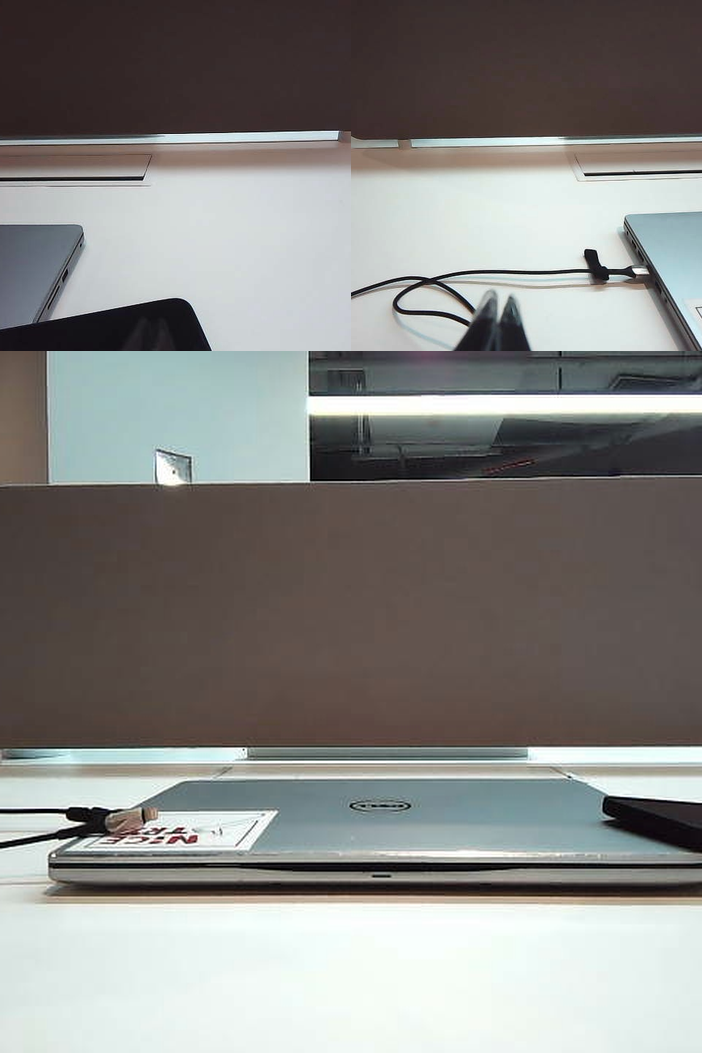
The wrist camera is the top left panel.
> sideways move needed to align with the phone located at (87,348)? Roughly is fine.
left 6 centimeters
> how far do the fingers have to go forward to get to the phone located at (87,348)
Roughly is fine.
10 centimeters
